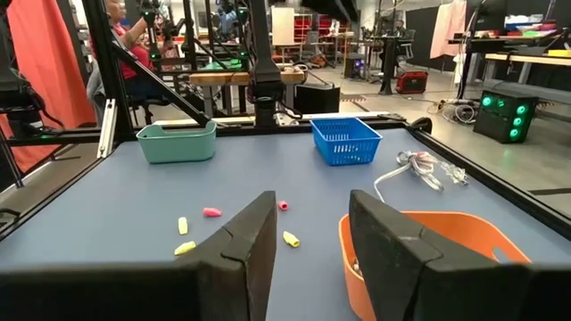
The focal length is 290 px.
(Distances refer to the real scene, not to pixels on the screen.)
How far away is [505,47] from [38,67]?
4.573 m

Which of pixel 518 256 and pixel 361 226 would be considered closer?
pixel 361 226

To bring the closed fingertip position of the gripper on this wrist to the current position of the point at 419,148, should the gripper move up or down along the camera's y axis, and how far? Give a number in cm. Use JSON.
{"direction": "up", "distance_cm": 4.6}

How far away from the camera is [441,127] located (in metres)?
3.374

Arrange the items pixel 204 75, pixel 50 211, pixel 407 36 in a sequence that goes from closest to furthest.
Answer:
pixel 50 211 < pixel 204 75 < pixel 407 36

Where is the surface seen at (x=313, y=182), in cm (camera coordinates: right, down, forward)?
(4.8, 3.7, 50.6)

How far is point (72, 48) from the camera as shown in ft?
9.147

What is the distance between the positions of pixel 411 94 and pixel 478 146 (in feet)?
7.323

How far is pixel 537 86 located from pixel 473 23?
1045mm

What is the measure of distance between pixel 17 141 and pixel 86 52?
2865mm

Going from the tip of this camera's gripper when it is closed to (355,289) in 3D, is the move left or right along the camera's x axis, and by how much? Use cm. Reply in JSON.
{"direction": "right", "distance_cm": 4.9}

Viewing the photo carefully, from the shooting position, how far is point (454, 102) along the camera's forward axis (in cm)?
369.0

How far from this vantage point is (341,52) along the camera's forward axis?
16.734 feet

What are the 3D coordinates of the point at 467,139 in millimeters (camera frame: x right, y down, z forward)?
(1875, -220, 2981)

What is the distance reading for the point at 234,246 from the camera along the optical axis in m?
0.066

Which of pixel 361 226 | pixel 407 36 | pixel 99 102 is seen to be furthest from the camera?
pixel 407 36

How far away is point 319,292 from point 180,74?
2065 millimetres

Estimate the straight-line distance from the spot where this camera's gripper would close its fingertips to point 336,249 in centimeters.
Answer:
25.8

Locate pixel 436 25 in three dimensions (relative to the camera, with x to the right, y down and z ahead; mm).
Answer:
(2189, -1967, 4194)

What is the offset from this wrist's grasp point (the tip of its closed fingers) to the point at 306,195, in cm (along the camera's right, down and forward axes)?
(2.2, 3.7, 35.5)

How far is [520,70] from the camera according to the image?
311.9cm

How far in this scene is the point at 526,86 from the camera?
2959 millimetres

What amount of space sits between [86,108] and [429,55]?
481.3cm

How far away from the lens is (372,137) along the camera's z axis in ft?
1.912

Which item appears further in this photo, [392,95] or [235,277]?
[392,95]

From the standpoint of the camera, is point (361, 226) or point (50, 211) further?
point (50, 211)

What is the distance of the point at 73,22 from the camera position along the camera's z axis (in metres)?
2.811
